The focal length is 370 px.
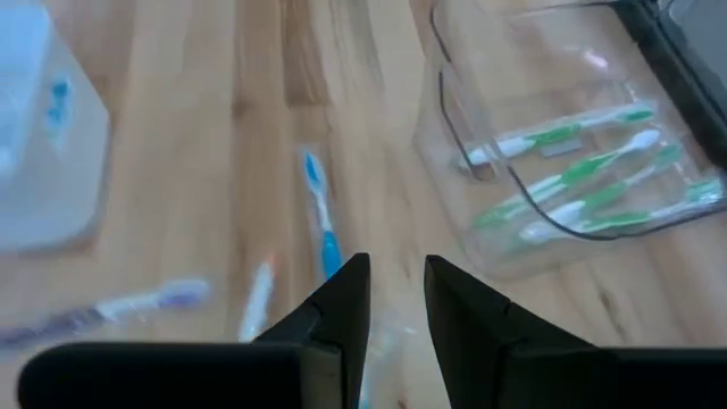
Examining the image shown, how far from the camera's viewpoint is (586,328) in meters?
0.24

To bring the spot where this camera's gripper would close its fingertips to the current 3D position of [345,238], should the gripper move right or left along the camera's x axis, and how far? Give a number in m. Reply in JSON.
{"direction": "left", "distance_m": 0.024}

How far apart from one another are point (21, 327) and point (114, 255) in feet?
0.20

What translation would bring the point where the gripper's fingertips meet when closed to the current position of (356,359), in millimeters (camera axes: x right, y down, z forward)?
(-12, 12, -37)

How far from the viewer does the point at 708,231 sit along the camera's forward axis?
0.28 m

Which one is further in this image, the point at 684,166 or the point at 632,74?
the point at 632,74

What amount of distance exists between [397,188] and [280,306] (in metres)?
0.12

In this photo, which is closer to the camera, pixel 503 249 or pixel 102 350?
pixel 102 350

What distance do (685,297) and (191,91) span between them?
1.358 ft

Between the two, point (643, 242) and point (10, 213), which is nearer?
point (10, 213)

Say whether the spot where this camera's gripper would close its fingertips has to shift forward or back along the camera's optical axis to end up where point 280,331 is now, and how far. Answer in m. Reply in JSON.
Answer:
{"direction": "back", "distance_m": 0.047}

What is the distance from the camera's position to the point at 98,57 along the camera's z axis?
32.2cm

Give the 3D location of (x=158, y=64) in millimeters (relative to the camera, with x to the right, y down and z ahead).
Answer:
(-184, -126, 324)

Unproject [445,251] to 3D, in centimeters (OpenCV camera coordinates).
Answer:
(5.7, 3.2, 26.2)

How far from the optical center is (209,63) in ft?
1.08

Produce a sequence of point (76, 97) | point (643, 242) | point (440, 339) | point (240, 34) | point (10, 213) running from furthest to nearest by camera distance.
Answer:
1. point (240, 34)
2. point (643, 242)
3. point (76, 97)
4. point (10, 213)
5. point (440, 339)

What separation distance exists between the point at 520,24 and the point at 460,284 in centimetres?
38.7

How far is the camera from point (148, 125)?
0.29 meters

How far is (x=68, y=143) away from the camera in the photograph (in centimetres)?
22.2

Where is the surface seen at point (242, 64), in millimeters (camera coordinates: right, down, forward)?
(-111, -128, 331)

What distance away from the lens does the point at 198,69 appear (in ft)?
1.06

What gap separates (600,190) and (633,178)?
0.111 feet

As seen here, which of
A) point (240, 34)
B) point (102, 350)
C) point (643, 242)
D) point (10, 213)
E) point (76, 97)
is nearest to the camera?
point (102, 350)

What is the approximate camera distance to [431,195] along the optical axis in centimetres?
28.1

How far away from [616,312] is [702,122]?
204 mm

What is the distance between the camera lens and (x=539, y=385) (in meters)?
0.05

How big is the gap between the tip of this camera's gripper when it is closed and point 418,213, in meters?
0.17
